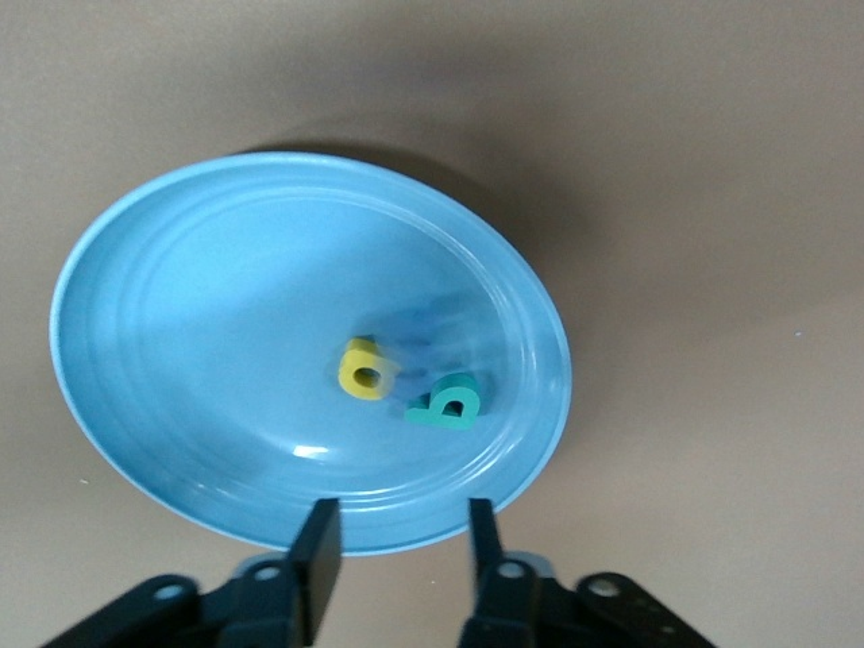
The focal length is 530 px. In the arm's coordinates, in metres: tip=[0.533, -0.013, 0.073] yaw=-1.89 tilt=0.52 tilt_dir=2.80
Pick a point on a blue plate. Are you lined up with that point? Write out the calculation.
Blue plate: at (213, 297)
Where the gripper would land: (412, 377)
Offset right in the picture: about -0.075 m
Offset up in the picture: about 0.040 m
Picture right, in the arm's axes = (cos(yaw), sin(yaw)) = (cos(-1.89), sin(-1.89)) = (-0.314, -0.949)
Picture up, in the arm's axes = (-sin(yaw), cos(yaw)) = (0.949, -0.314)
Move = offset right * picture right + offset up * picture up = -0.075 * (-0.314, -0.949) + 0.040 * (0.949, -0.314) = (0.062, 0.059) m
New position = tip + move = (0.533, -0.013) + (0.062, 0.059) = (0.595, 0.046) m
Distance to move = sqrt(0.062^2 + 0.059^2) = 0.086 m
Lined up (within 0.02 m)? 0.086 >= 0.02, so no
